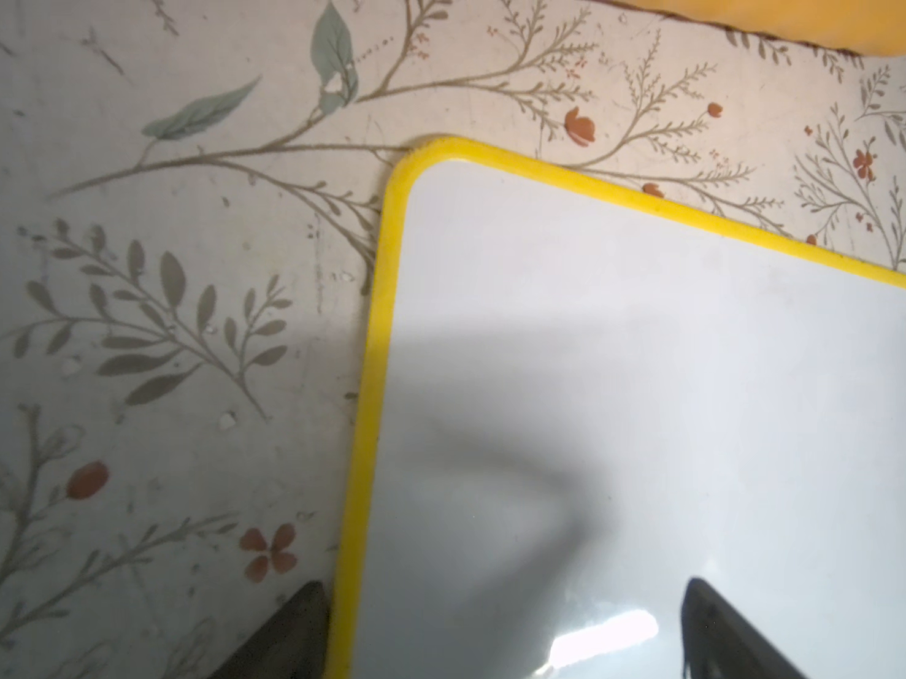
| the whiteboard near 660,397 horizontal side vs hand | right |
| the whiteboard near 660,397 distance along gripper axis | 48 mm |
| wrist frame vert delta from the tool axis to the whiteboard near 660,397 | up: 23 mm |
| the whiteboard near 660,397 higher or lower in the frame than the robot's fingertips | higher |
